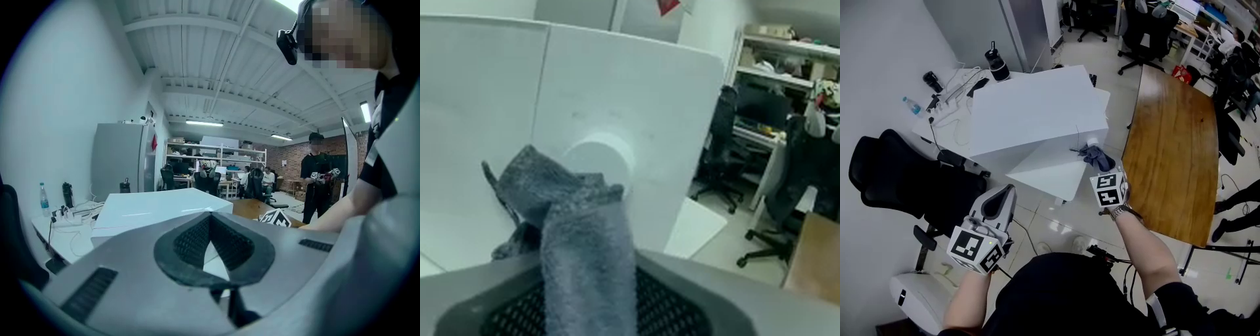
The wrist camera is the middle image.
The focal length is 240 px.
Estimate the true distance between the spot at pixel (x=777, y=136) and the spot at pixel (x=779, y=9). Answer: 1.92 metres
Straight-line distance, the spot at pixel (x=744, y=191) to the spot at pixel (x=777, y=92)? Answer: 1.58 metres
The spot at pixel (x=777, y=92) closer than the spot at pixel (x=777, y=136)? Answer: no
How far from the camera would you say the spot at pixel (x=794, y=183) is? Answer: 1.35 metres
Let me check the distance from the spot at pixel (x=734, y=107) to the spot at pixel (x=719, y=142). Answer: 0.36 metres
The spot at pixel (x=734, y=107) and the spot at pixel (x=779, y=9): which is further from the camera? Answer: the spot at pixel (x=779, y=9)
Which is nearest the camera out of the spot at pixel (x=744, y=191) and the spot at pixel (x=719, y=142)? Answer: the spot at pixel (x=719, y=142)
